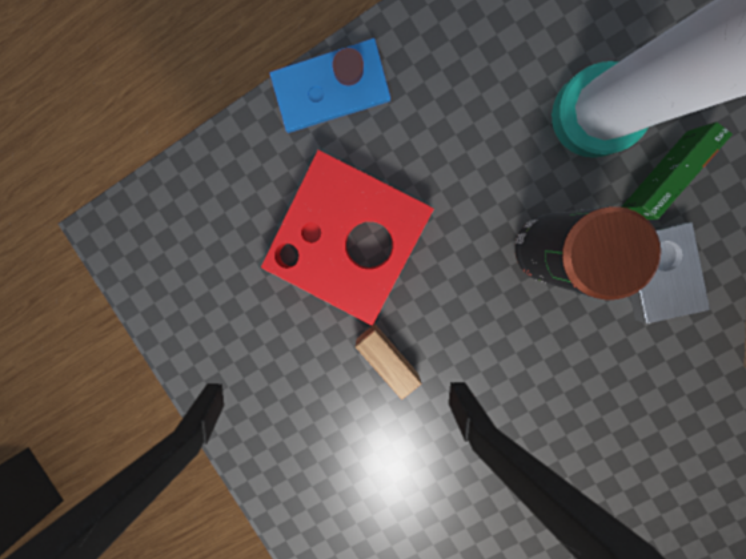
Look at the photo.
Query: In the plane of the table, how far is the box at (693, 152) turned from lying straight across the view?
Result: About 52°.
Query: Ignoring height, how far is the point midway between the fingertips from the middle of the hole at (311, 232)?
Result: About 7.9 cm.
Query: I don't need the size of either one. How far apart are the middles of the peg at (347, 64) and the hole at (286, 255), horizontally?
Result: About 20.6 cm.
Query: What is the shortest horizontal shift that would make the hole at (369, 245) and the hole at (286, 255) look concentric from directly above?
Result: About 8.9 cm.
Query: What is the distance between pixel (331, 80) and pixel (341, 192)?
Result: About 12.1 cm.
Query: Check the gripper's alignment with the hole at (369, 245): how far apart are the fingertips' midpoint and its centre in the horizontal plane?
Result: About 4.7 cm.
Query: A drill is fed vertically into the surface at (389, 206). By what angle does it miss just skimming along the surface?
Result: About 90°.
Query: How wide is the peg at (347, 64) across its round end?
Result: About 3.2 cm.
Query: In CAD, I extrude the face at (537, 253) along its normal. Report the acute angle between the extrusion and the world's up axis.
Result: About 90°.
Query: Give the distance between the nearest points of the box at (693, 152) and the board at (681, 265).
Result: About 1.4 cm.
